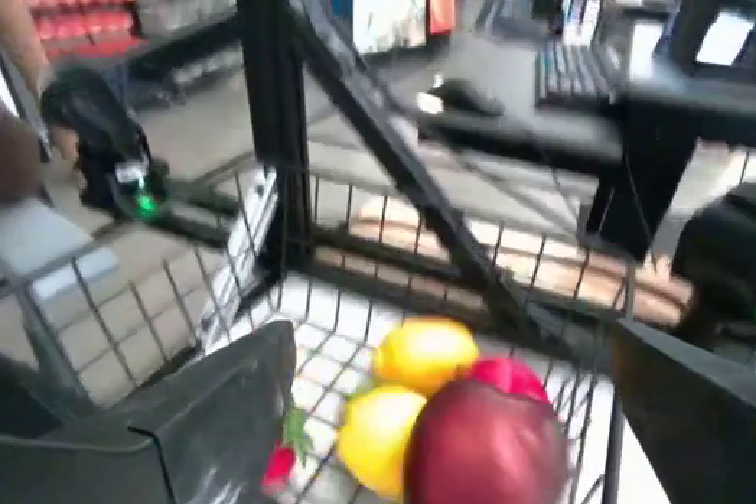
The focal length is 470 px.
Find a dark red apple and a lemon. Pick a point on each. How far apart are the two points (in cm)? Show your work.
Dark red apple: pixel (486, 454), depth ~ 20.4 cm
Lemon: pixel (381, 412), depth ~ 23.8 cm
Gap in the image plane ~ 4.9 cm
Depth gap = 23.8 - 20.4 = 3.4 cm
Total distance = sqrt(gap in the image plane**2 + depth gap**2) = sqrt(4.9**2 + 3.4**2) = 6.0 cm
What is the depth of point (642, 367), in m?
0.091
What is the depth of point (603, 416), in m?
0.320
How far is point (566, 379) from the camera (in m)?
0.339
